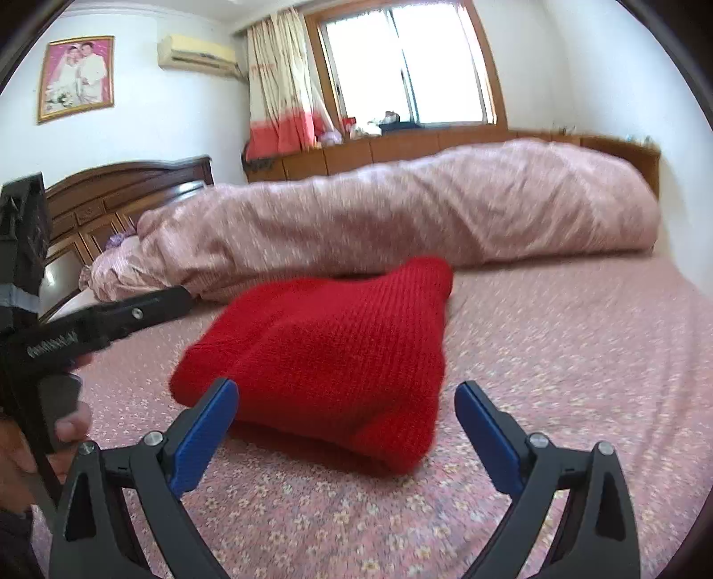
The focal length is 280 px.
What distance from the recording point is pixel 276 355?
178 millimetres

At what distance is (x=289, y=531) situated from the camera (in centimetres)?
13.3

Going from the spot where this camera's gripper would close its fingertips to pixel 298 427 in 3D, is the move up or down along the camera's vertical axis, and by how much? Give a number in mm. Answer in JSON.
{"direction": "down", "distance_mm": 42}

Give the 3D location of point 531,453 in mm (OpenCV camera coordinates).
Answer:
(55, 43, 57)

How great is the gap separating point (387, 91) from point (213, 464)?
2.68 meters

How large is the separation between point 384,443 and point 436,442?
58 mm

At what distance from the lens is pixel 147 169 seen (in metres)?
1.16

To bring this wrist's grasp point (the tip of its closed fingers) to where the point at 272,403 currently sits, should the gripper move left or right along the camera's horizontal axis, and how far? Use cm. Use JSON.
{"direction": "left", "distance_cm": 4.7}

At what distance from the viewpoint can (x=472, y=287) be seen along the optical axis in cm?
33.0

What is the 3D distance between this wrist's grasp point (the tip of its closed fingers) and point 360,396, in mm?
27

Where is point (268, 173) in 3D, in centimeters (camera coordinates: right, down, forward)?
(-64.2, -112.3, 206.7)

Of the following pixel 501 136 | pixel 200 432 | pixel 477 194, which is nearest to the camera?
pixel 200 432

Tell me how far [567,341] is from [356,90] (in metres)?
2.63

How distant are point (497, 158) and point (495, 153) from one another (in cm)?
2.8

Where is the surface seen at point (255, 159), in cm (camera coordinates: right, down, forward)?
(-76.2, -125.2, 201.5)

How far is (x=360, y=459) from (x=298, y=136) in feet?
7.57

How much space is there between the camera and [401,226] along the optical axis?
0.35 metres

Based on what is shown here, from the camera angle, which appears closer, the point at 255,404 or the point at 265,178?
the point at 255,404

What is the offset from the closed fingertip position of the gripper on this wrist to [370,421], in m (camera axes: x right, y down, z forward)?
(0.014, 0.031, 0.018)

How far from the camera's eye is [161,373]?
0.32 m

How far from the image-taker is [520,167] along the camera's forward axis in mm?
344

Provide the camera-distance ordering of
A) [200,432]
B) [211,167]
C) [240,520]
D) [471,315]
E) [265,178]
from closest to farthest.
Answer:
[200,432] < [240,520] < [471,315] < [211,167] < [265,178]

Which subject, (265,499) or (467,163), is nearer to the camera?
(265,499)

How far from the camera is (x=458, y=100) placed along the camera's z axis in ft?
5.60

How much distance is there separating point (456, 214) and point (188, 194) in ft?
5.76

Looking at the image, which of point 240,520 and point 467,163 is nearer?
point 240,520

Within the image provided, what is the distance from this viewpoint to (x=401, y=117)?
183.6cm
